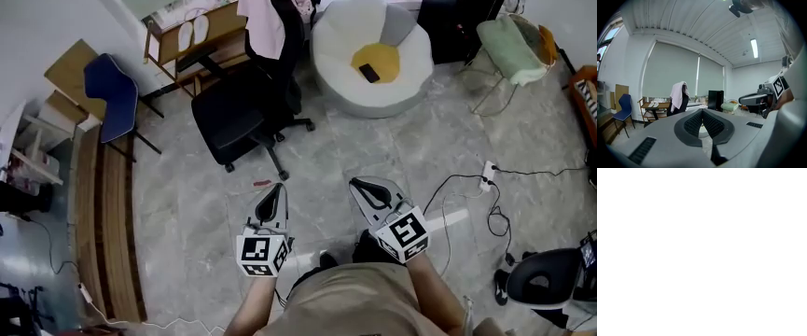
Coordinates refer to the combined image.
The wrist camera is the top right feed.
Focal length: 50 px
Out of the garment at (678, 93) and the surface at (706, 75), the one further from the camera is the surface at (706, 75).
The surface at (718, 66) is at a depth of 266 centimetres.
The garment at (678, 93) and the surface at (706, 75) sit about 173 centimetres from each other.
